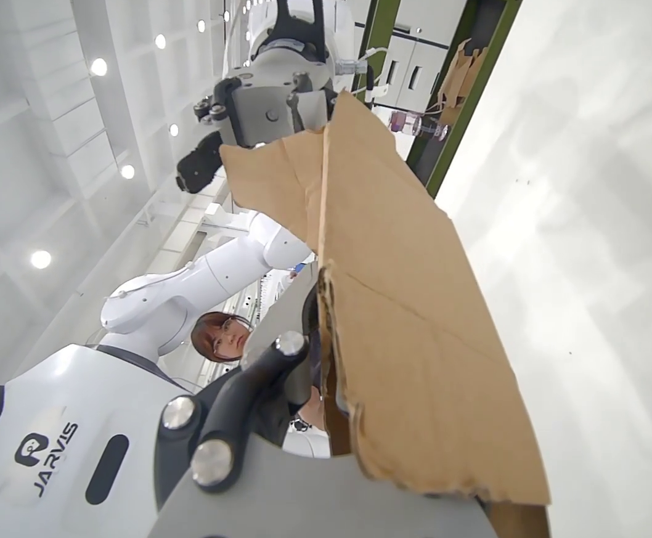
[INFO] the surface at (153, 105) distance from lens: 4.81 m
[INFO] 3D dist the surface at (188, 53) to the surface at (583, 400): 7.12 m
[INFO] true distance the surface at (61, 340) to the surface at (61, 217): 1.71 m
